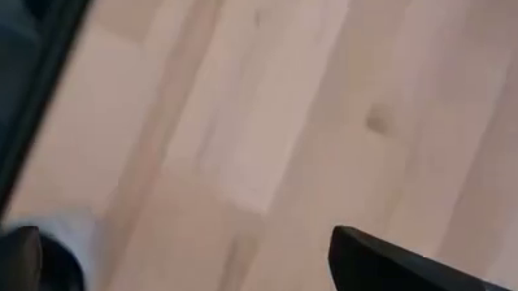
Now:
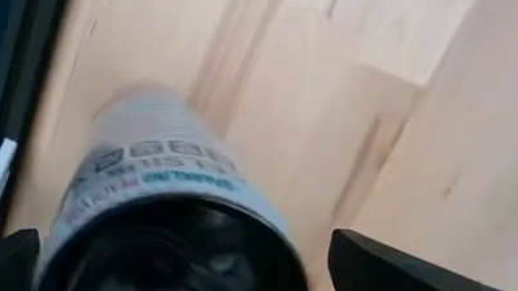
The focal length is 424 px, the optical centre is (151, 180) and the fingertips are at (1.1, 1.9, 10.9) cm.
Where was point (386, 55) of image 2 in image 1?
[237, 190]
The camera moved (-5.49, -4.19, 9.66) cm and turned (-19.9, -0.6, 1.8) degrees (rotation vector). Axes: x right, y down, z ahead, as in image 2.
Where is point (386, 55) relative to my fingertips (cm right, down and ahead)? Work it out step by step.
Match in image 1: (237, 190)
Lens distortion: small
Corrected for the turn = (237, 190) rotated by (19.9, 0.6, -1.8) degrees = (244, 35)
Disparity in x = 244 - 386 = -142 px
Pixels from centre = 244 - 151 = 93 px
Depth = (focal length × move right - pixels from centre × move ahead) / disparity = (424 × (-5.49) - 93 × 9.66) / (-142) = (-2327.76 - 898.38) / (-142) = -3226.14 / (-142) = 22.7 cm
Right of the camera ≈ 12.7 cm
Down from the camera ≈ -6.8 cm
Offset = (right, down, depth) - fingertips = (12.7, -6.8, 22.7) - (1.1, 1.9, 10.9) = (11.6, -8.7, 11.8) cm
Is that point where the fingertips would close? no
